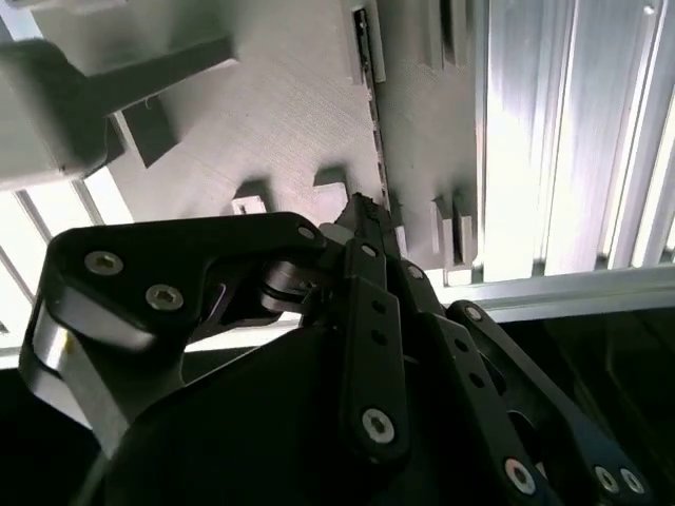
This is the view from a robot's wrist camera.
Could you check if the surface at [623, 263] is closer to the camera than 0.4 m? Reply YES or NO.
YES
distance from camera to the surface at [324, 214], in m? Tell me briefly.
Relative to the camera, the surface at [324, 214] sits at a depth of 0.240 m.
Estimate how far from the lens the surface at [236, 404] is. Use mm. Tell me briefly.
The surface at [236, 404] has a depth from the camera of 66 mm.
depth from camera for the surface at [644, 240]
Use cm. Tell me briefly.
The camera is separated from the surface at [644, 240] by 25.7 cm.
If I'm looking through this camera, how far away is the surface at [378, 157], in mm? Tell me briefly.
Along the camera's viewing axis, the surface at [378, 157] is 228 mm out.
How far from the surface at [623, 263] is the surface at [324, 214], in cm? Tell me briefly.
Between the surface at [324, 214] and the surface at [623, 263], the distance is 19.6 cm.
